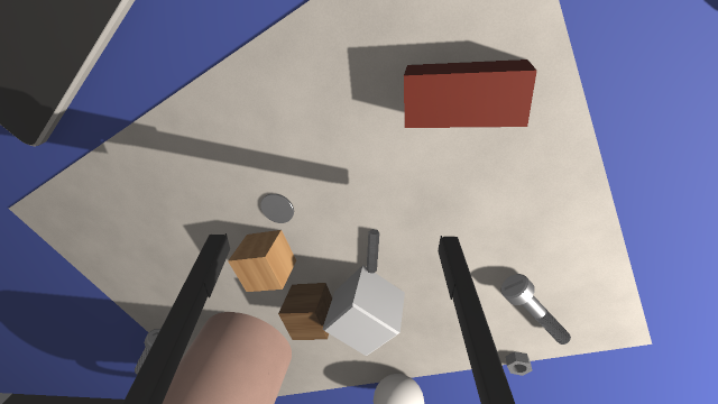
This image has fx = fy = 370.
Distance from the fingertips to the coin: 8 cm.
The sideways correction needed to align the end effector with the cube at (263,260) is 5 cm to the left.
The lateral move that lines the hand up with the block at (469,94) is 6 cm to the right.
